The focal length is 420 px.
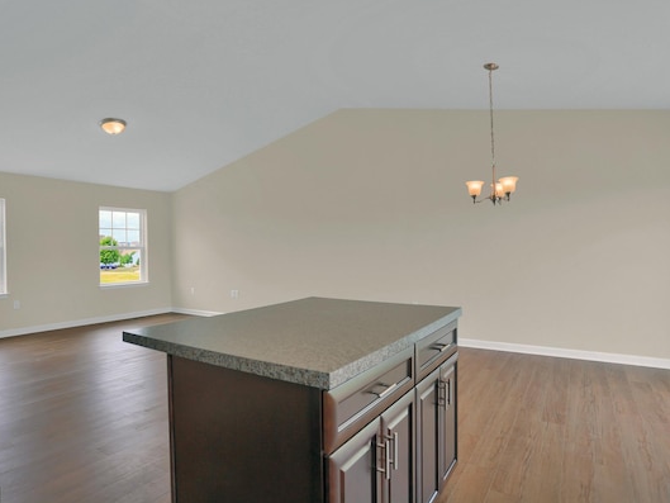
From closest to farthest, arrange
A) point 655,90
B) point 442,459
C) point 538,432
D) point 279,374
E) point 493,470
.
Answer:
point 279,374 < point 442,459 < point 493,470 < point 538,432 < point 655,90

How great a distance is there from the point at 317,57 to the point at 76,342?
4492 millimetres

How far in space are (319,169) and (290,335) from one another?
4784 mm

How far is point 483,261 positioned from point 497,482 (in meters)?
3.11

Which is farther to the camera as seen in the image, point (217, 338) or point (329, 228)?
point (329, 228)

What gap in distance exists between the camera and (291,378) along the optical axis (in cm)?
108

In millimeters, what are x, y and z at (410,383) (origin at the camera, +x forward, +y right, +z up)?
(1577, 280, -489)

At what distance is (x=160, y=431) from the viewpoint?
273cm

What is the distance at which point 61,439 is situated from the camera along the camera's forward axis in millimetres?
2577

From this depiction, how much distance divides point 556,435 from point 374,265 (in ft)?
10.5

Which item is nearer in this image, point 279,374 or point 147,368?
point 279,374

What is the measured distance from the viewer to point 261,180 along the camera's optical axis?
656 cm

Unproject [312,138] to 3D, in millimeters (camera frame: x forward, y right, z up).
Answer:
(6078, -341, 1649)

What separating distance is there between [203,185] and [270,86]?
10.3 feet

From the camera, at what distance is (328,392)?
1084mm

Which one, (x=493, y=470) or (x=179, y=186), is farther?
(x=179, y=186)

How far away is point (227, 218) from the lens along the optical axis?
6915 mm

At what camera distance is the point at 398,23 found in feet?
10.0

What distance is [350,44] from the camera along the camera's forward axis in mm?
3544

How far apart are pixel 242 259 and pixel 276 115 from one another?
2.44 m

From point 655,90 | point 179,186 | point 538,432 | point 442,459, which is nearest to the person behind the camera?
point 442,459

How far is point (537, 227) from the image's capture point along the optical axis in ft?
15.4

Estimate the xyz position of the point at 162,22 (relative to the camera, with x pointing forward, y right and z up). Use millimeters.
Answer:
(3076, -1301, 1728)
